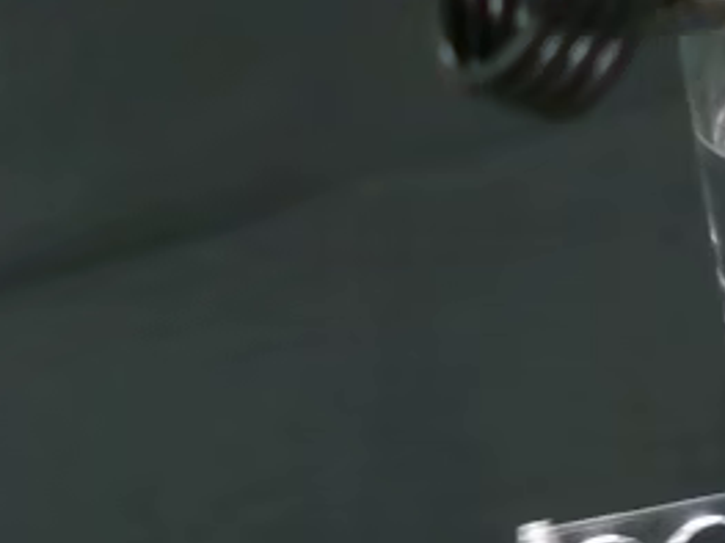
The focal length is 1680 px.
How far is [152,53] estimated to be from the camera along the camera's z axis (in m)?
0.651

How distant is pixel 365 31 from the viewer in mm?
608

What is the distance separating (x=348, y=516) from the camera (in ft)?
1.572

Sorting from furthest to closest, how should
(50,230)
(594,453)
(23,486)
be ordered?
(50,230), (23,486), (594,453)

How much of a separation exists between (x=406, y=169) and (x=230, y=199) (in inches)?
2.60

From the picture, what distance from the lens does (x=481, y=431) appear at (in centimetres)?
47.9

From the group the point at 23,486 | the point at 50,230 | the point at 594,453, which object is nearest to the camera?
the point at 594,453

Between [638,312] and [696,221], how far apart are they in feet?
0.115

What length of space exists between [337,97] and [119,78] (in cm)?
10.1

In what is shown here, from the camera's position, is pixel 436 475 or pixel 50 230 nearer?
pixel 436 475

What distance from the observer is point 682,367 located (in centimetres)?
46.3

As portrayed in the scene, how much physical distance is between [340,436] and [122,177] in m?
0.162

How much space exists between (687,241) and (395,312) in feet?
0.305

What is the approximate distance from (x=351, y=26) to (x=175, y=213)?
95 millimetres

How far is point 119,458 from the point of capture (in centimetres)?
53.0

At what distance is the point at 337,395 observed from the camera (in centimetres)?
50.9

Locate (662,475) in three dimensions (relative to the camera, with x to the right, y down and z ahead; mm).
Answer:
(80, 55, 444)

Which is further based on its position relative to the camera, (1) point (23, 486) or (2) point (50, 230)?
(2) point (50, 230)

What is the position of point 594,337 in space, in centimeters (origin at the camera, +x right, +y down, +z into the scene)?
(6.7, 1.9, 48.3)

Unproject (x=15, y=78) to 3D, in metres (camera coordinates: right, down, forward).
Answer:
(-0.135, -0.075, 0.678)

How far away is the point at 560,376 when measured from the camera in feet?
1.570

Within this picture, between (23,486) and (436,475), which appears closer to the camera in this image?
(436,475)

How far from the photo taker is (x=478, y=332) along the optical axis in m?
0.501
